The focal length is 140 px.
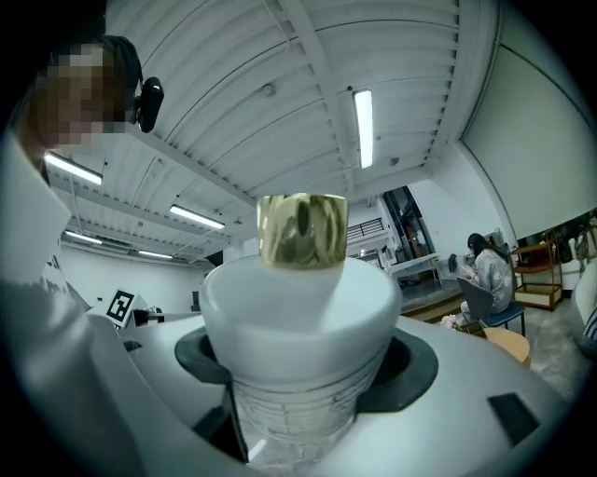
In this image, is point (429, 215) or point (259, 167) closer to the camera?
point (259, 167)

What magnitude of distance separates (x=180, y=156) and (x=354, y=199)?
130.64 inches

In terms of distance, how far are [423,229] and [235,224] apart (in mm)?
5973

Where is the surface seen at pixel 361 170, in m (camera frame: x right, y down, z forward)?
(1.201, -1.340, 2.469)

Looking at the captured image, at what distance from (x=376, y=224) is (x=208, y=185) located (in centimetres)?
853.8

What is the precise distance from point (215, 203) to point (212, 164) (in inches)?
39.49

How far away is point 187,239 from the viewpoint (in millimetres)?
3594

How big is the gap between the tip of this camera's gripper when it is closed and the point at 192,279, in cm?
681.4

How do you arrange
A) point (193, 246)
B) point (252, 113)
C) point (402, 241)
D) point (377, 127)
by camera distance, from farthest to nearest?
1. point (402, 241)
2. point (193, 246)
3. point (377, 127)
4. point (252, 113)

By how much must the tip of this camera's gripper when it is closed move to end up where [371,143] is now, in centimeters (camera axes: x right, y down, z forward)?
(92.5, -127.9, 137.9)

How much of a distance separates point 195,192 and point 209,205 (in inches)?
18.72

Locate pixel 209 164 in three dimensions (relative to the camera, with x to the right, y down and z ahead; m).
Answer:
(-1.311, -1.080, 1.678)

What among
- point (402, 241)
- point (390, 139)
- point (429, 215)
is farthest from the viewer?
point (402, 241)

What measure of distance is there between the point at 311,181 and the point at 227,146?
1548mm

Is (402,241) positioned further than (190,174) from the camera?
Yes

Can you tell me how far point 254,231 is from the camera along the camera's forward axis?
156.69 inches

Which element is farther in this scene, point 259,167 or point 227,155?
point 259,167

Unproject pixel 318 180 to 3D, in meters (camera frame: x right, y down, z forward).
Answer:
(0.349, -1.125, 2.548)

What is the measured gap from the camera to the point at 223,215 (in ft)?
9.854

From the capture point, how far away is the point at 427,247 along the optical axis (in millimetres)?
3770

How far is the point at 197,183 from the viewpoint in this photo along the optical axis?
6.276 ft

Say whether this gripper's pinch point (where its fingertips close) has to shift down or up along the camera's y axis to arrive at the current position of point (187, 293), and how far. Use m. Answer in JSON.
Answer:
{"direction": "down", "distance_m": 2.173}

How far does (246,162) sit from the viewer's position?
1852 mm

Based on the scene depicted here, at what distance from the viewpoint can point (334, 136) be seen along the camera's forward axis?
1.683 metres

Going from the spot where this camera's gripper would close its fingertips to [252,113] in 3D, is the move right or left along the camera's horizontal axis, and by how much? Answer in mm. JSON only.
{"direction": "left", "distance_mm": 522}

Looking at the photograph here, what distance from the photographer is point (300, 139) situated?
1663 mm

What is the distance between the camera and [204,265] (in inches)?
220.22
